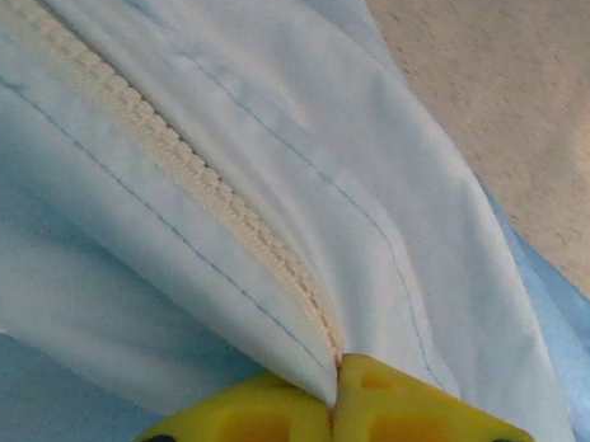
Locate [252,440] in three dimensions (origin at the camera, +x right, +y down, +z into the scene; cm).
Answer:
(-0.6, 3.2, 7.4)

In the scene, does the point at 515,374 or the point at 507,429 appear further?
the point at 515,374

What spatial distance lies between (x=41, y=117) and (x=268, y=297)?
0.04 meters

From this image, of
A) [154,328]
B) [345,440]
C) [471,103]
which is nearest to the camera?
[345,440]

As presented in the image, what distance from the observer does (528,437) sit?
63 mm

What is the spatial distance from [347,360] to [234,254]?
2.7 centimetres

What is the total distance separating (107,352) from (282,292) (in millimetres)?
40

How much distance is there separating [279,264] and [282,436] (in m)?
0.03

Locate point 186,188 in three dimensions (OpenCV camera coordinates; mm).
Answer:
(-17, -5, 81)

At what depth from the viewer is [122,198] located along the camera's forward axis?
7.8 centimetres

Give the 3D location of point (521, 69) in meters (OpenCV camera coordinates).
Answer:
(0.164, -0.110, 0.343)

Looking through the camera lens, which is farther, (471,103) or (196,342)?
(471,103)

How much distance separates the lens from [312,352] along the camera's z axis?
7.7cm

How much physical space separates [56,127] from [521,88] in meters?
0.33

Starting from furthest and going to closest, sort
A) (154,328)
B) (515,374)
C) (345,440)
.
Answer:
(515,374) > (154,328) > (345,440)

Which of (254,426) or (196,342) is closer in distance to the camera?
(254,426)

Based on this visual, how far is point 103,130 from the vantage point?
79mm

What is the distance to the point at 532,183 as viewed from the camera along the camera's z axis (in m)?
0.29

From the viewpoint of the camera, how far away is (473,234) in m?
0.16

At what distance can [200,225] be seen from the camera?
8.0cm

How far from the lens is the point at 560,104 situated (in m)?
0.34

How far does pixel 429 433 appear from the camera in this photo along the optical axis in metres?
0.07

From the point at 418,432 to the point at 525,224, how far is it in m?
0.24
